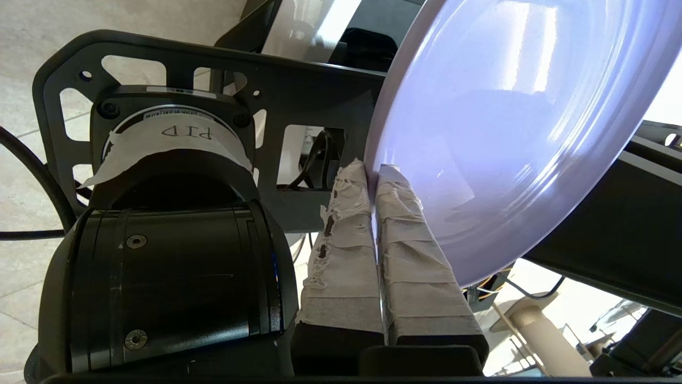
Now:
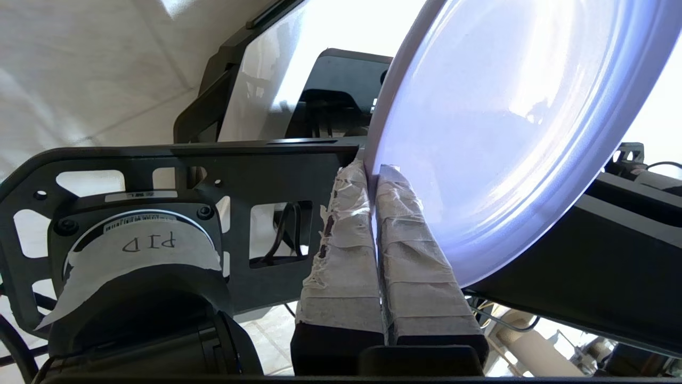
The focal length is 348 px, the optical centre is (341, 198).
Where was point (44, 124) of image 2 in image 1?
hidden
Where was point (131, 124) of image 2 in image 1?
hidden
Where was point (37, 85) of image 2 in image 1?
[179, 17]
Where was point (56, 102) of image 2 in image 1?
[191, 35]
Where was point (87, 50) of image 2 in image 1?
out of view
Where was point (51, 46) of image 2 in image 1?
out of view
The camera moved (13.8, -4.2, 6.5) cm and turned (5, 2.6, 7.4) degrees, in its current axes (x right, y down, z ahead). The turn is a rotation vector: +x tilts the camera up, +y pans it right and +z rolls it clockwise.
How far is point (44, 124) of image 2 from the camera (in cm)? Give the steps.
In image 1: hidden, so can't triangulate
Estimated depth ≈ 58.0 cm
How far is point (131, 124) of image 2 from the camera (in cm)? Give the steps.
In image 1: hidden, so can't triangulate
Estimated depth ≈ 61.1 cm
